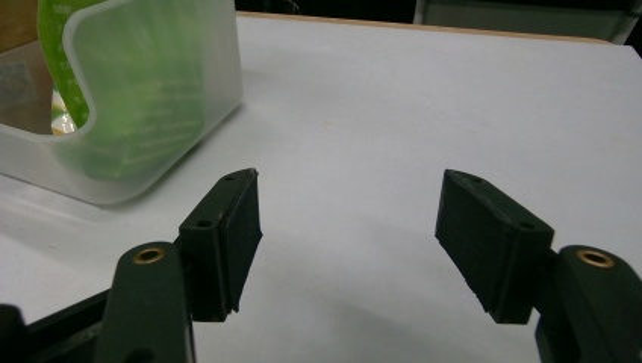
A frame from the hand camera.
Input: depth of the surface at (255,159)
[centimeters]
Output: 19.7cm
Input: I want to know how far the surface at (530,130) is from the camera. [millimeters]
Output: 209mm
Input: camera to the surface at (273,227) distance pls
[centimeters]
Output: 15.8cm
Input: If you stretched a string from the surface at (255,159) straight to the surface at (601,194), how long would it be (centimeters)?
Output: 18.6cm
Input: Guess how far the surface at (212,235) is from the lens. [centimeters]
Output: 6.8cm
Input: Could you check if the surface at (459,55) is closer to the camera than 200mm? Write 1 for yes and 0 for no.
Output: 0
